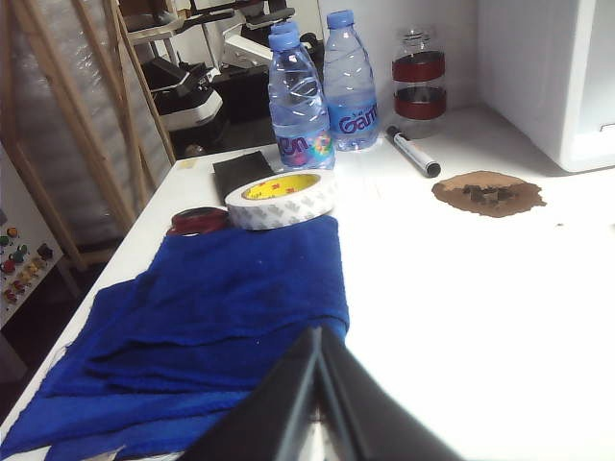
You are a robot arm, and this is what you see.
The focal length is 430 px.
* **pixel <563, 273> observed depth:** 32.8 cm.
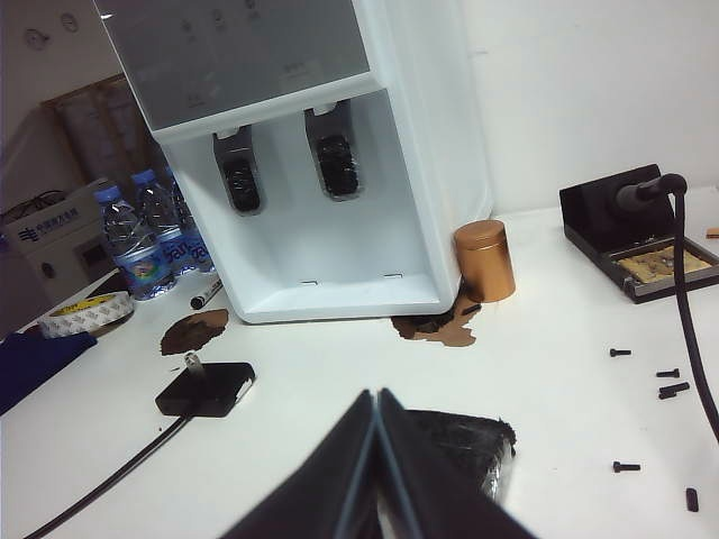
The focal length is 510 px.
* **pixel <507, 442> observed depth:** 28.8 cm.
